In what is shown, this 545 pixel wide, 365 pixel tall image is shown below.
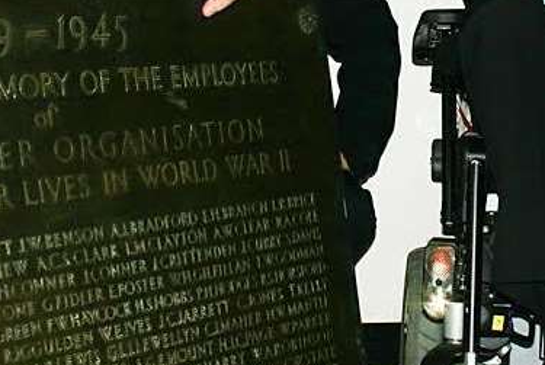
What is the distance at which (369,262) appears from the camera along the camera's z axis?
144 inches

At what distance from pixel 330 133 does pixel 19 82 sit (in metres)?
0.66

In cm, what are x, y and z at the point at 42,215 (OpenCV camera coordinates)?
(-34, 5, 201)

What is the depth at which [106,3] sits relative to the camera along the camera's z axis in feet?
6.99

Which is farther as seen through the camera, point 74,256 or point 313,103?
point 313,103

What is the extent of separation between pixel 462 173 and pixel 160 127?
0.73m

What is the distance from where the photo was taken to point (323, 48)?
2.46 meters

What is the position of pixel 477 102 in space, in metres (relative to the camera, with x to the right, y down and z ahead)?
(0.35, -0.14, 2.29)

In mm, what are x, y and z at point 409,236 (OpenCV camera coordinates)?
(369, 145, 3666)

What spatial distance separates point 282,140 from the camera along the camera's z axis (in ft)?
7.74

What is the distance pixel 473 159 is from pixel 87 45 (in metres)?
0.72

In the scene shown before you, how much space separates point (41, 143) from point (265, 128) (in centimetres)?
46

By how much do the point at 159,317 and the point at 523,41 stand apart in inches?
29.7

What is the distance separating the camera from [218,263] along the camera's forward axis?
222 cm

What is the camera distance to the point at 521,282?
2230 millimetres

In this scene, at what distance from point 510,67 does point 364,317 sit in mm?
1514

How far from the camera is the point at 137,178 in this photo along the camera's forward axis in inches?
84.0

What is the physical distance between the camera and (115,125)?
2119 mm

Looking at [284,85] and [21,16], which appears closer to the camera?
[21,16]

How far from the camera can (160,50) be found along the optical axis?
86.7 inches
